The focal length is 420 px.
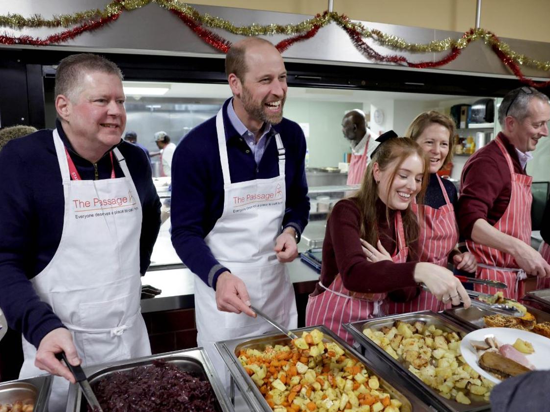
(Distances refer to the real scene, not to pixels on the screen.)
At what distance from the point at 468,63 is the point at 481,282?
5.74ft

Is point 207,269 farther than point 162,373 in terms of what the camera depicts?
Yes

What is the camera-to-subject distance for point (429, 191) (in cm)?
212

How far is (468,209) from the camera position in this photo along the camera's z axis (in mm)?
2084

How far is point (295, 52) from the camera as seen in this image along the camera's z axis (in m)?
2.35

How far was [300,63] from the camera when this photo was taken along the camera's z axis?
8.36 feet

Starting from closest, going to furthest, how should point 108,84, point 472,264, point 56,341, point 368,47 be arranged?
point 56,341 < point 108,84 < point 472,264 < point 368,47

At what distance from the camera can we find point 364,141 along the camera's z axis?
3.95 metres

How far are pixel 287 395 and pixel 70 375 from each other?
0.56 meters

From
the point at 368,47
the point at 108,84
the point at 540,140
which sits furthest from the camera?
the point at 540,140

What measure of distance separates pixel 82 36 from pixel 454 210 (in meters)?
2.02

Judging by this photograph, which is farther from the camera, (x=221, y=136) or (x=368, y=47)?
(x=368, y=47)

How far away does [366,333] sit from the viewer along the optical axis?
4.56 feet

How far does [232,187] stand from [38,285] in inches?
29.7

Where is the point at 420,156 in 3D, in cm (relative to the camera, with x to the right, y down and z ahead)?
(58, -20, 170)

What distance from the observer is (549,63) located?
3003mm

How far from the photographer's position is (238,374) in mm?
1148

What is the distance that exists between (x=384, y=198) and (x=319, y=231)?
4.93 feet

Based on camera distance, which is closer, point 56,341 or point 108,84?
point 56,341

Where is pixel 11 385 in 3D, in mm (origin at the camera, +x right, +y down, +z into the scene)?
(-696, 475, 1107)

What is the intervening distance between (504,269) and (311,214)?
1434mm

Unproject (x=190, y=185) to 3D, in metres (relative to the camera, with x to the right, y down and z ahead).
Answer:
(-0.33, -0.08, 1.65)

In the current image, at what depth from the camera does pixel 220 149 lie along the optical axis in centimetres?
167
